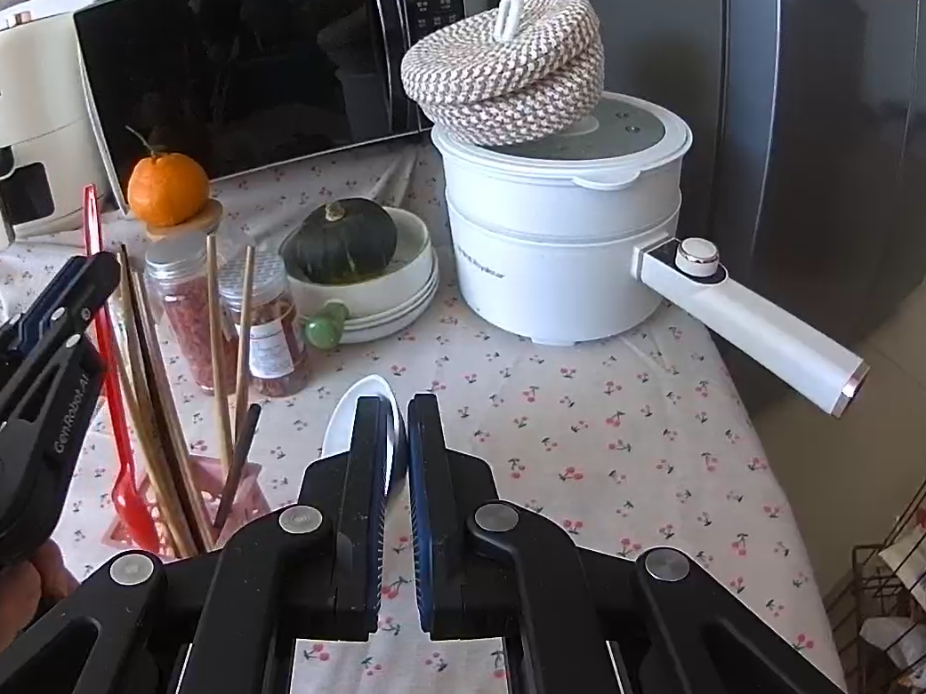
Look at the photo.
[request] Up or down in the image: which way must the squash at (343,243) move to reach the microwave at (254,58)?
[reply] up
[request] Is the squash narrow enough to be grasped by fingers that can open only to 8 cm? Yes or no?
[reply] no
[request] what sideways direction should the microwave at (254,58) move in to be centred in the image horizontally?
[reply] right
